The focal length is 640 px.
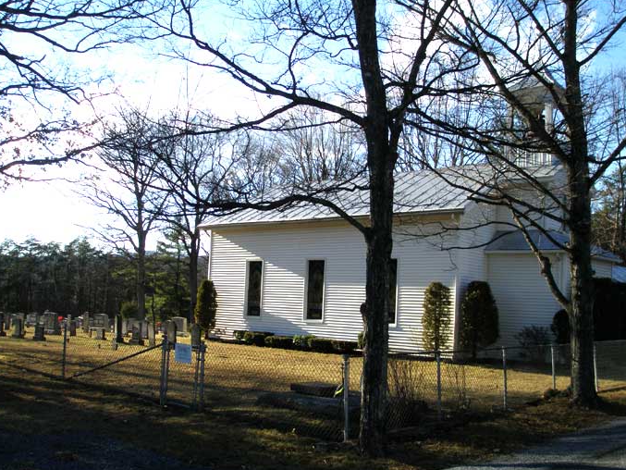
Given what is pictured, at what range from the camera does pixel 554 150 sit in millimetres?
9448

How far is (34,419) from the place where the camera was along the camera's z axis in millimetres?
9319

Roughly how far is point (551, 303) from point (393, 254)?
530cm

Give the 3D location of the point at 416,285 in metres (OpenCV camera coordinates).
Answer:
(3.43, 1.67, 21.09)

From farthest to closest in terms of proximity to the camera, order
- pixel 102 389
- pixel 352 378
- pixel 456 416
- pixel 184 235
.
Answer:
pixel 184 235, pixel 352 378, pixel 102 389, pixel 456 416

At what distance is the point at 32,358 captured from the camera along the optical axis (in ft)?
56.3

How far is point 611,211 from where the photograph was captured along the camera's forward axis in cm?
4581

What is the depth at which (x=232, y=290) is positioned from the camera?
26562mm

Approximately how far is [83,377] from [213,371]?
337cm

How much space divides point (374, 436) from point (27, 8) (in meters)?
12.1

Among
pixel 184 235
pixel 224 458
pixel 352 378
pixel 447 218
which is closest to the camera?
pixel 224 458

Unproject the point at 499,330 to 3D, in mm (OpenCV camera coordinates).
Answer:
(6211, 3183, 21131)

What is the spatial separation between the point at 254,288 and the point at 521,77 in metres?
18.3

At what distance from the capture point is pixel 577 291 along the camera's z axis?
40.6 feet

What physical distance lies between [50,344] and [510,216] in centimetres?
1680

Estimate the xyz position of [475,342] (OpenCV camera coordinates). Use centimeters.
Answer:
(510, 337, 1990)

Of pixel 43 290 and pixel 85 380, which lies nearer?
pixel 85 380

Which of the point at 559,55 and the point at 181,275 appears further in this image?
the point at 181,275

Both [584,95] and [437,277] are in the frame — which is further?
[437,277]

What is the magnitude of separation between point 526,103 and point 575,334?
15.2ft

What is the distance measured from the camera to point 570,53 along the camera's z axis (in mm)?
12237

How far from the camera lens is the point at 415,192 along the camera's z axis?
886 inches

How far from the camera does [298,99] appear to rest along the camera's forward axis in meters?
8.19
